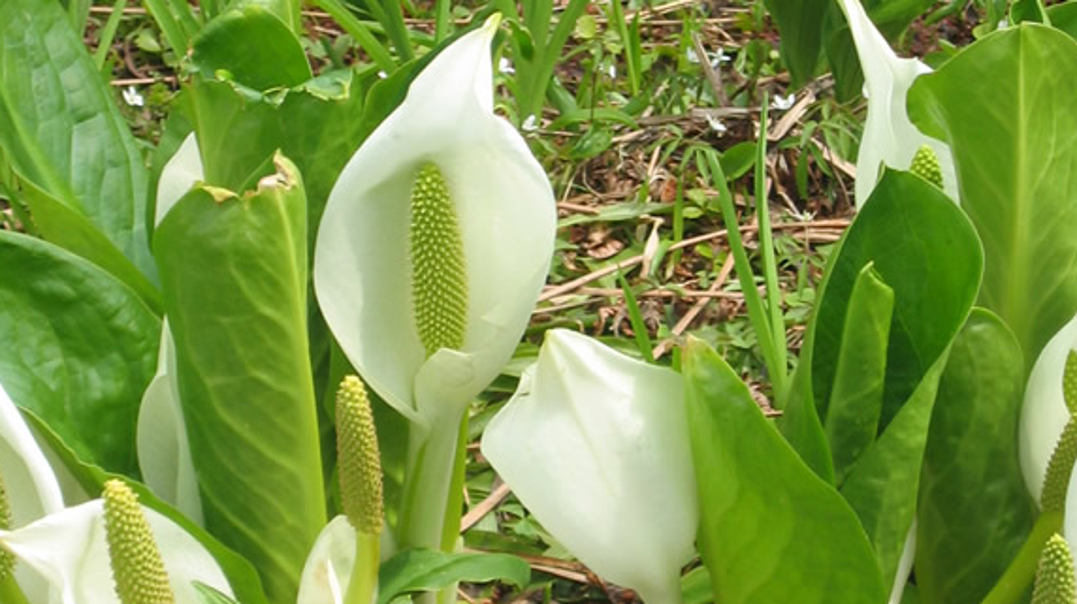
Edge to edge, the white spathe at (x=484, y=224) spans 7.6 centimeters.
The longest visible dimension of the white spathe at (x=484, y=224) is 12.9 centimeters.
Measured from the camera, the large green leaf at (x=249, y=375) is 83.9 centimeters away.
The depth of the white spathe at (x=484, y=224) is 85.0 centimeters.
